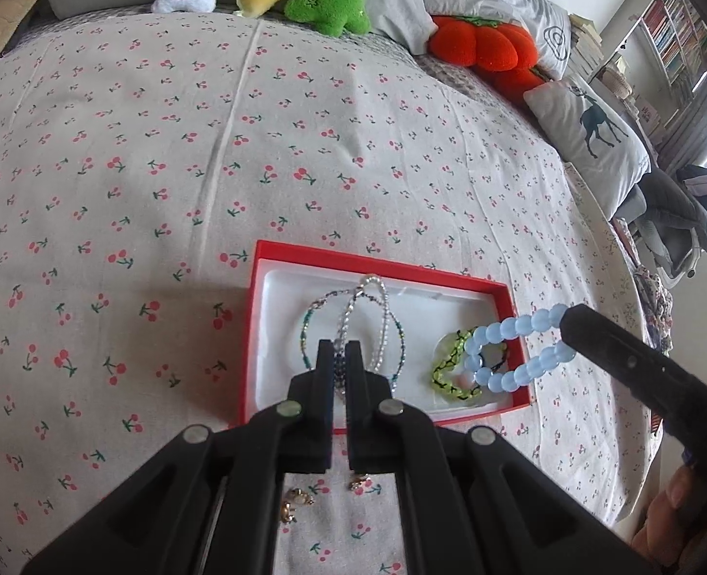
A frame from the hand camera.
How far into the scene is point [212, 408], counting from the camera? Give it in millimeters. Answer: roughly 145 mm
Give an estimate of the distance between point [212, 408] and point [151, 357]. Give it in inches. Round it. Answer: roughly 2 in
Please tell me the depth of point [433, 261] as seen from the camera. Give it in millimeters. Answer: roughly 259 mm
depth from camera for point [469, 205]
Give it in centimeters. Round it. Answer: roughly 33 cm
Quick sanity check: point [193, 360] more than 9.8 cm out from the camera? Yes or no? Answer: yes
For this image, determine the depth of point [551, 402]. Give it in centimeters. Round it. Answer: roughly 25 cm
